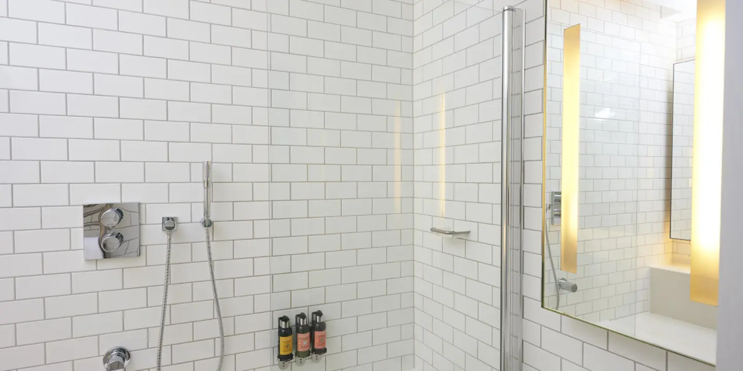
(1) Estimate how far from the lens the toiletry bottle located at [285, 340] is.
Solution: About 142 cm from the camera.
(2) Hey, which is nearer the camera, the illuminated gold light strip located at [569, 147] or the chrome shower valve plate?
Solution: I'd say the illuminated gold light strip.
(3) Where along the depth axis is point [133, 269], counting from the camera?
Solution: Maybe 169 cm.
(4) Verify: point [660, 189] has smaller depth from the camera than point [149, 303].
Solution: Yes.
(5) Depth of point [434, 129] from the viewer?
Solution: Approximately 150 cm.
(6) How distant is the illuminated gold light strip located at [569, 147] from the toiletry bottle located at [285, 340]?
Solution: Roughly 96 cm in a straight line.
